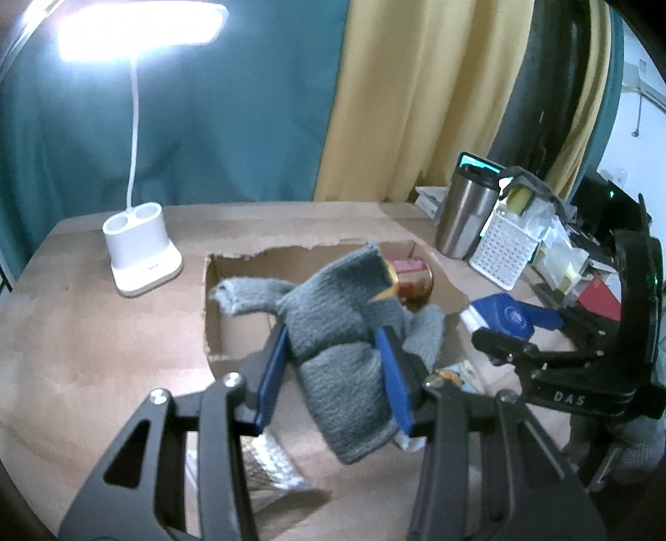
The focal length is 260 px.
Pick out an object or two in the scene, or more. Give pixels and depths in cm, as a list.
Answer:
- open cardboard box (245,329): 25.6 cm
- grey knitted glove (337,337): 11.5 cm

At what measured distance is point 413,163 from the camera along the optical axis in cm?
53.8

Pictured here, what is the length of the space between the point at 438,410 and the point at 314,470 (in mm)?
164

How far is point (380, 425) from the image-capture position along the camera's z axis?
0.307ft

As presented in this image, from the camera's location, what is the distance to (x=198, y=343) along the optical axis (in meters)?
0.23

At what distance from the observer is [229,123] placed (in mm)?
357

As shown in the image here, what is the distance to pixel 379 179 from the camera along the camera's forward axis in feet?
1.71

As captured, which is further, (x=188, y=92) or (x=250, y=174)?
(x=250, y=174)

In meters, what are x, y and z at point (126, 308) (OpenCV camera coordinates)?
(-0.249, 0.050, 0.237)

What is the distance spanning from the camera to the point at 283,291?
13.5 cm

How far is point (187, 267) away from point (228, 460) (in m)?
0.32

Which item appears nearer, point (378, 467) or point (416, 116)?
point (378, 467)

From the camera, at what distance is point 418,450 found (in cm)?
18.1

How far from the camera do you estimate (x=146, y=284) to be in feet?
0.85

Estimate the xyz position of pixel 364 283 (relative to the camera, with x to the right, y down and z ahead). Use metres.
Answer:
(0.019, 0.008, 0.135)

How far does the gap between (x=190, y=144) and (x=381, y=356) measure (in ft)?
1.45

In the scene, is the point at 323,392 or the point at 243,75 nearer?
the point at 323,392

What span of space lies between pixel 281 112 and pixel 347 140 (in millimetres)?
134
